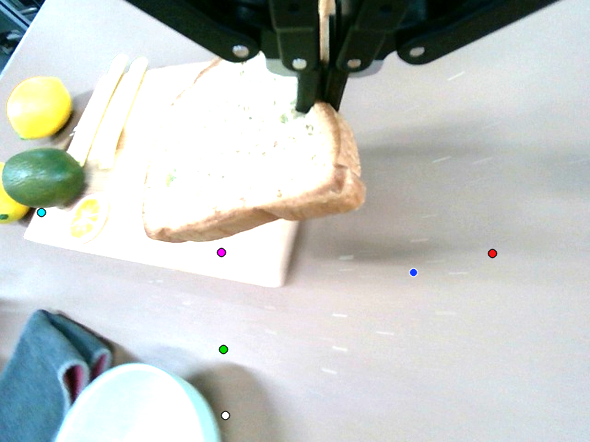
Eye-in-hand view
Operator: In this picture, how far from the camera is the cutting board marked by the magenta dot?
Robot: 308 millimeters.
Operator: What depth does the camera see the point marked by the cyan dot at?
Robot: 416 millimeters.
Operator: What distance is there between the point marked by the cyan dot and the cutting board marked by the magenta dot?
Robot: 262 millimeters.
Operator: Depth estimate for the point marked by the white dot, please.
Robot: 268 millimeters.
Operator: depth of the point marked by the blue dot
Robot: 259 millimeters.
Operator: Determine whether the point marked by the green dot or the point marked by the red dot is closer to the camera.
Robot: The point marked by the red dot.
